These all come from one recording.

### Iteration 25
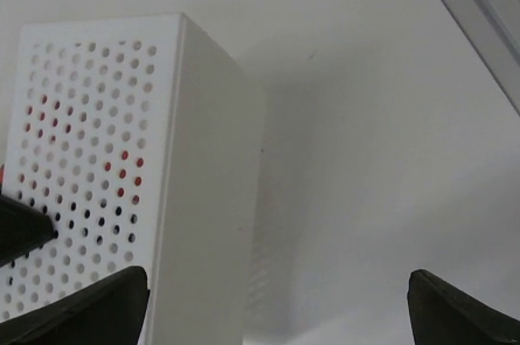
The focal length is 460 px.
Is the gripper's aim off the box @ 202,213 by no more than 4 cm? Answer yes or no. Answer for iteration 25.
no

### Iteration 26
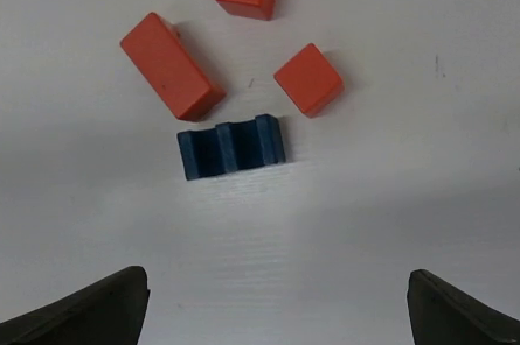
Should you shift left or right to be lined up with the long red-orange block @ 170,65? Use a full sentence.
With the gripper as reference, the long red-orange block @ 170,65 sits to the left.

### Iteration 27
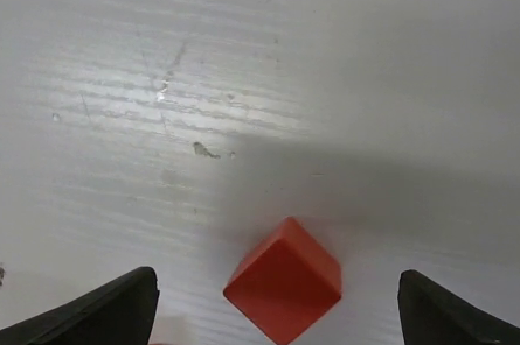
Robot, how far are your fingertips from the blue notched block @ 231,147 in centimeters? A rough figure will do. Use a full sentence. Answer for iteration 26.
Measured from the fingertips, the blue notched block @ 231,147 is 14 cm away.
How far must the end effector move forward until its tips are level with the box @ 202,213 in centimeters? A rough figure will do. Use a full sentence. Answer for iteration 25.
Along the gripper's pointing direction, the box @ 202,213 lies ahead of the fingertips by 8 cm.
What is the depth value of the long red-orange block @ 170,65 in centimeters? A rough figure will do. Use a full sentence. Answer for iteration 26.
Looking through the camera, the long red-orange block @ 170,65 is about 27 cm away.
